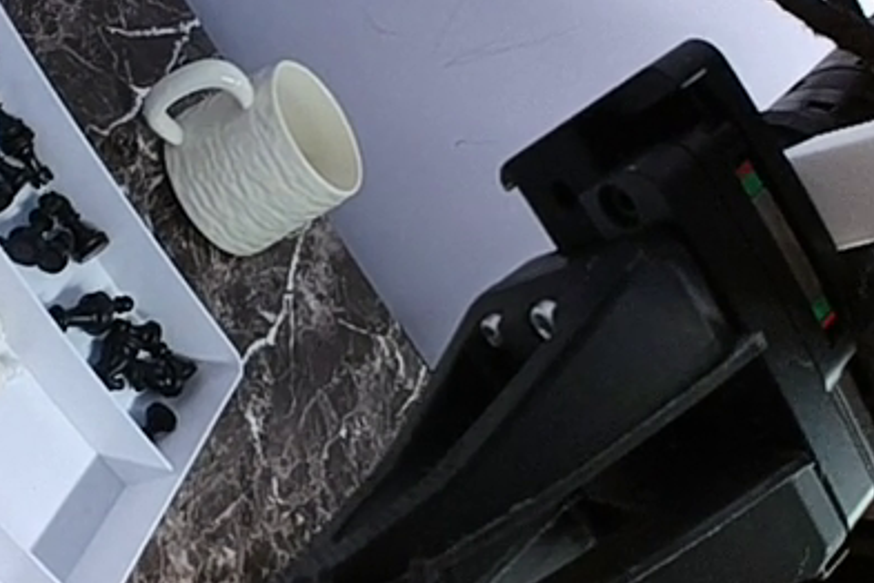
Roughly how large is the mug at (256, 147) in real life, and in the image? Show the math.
Actual size ≈ 11.3 cm
Endpoints: (213, 60), (297, 229)
Size in pixels = √((297 - 213)² + (229 - 60)²) = 189 px
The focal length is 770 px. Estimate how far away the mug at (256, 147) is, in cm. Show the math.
Distance = focal length × actual size / size in pixels = 770 × 11.3 / 189 = 46.0 cm
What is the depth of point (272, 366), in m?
0.459
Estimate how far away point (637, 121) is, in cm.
11.6
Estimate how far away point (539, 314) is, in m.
0.137
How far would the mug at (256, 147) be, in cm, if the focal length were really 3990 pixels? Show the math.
Distance = focal length × actual size / size in pixels = 3990 × 11.3 / 189 = 238.6 cm
